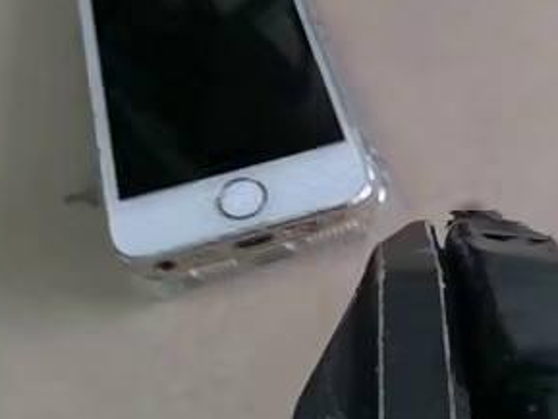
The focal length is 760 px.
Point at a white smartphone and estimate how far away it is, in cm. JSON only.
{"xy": [230, 141], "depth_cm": 17.2}
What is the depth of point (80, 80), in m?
0.196
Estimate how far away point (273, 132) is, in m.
0.173
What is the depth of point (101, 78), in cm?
18.2
